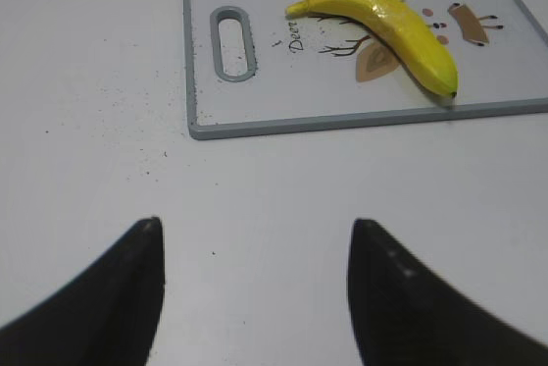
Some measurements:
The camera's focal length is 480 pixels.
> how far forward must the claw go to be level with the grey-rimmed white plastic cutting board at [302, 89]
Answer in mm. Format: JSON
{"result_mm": 334}
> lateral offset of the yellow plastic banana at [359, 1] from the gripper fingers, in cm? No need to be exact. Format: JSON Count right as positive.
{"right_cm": 11}
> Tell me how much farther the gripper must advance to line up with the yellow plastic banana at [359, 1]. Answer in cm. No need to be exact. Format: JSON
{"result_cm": 39}
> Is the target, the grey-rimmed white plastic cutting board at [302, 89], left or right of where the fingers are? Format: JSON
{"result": "right"}
